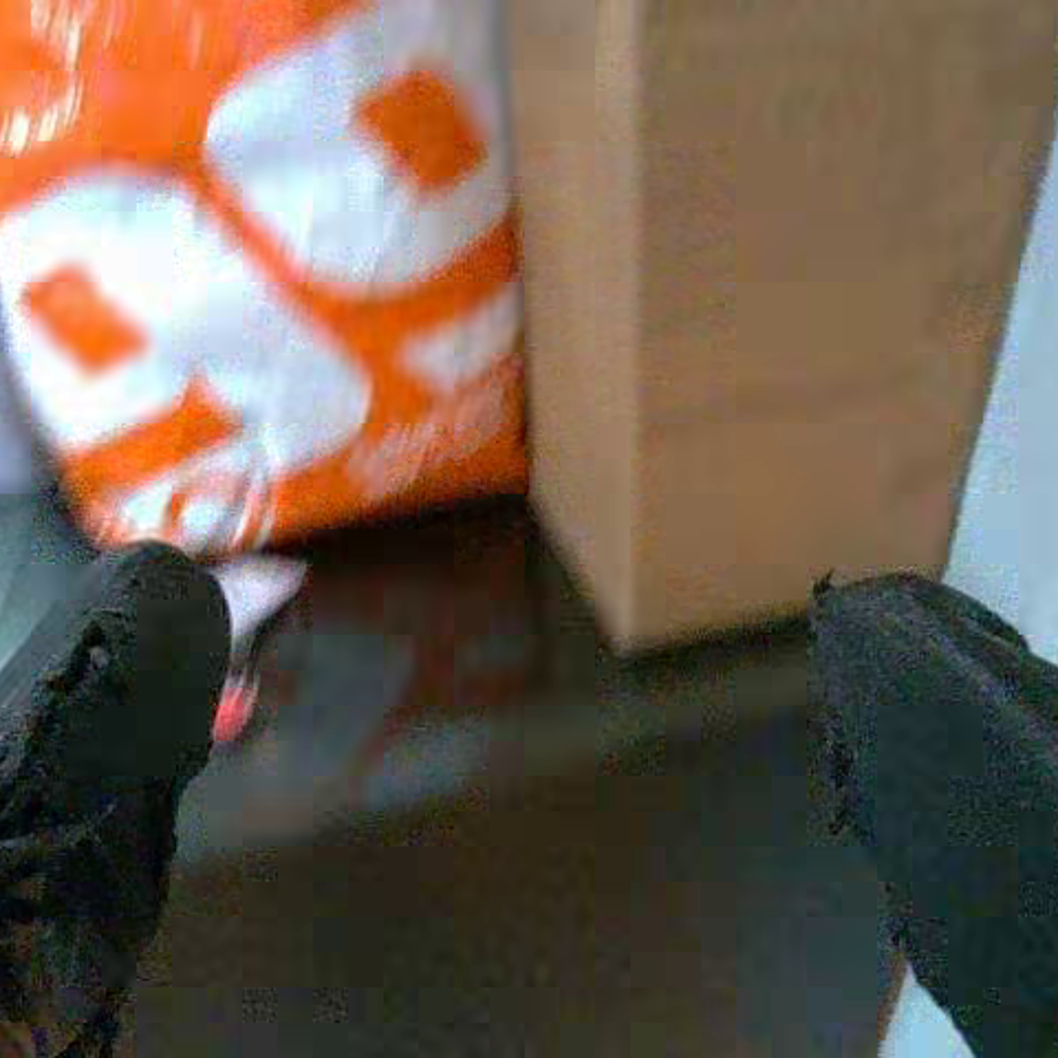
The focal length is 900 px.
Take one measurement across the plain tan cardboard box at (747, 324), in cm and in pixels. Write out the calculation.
Actual size: about 21.8 cm
Endpoints: (525, 324), (1003, 324)
Size in pixels = 1003 - 525 = 478 px
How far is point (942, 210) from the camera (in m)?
0.34
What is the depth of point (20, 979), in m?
0.06
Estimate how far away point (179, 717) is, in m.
0.08
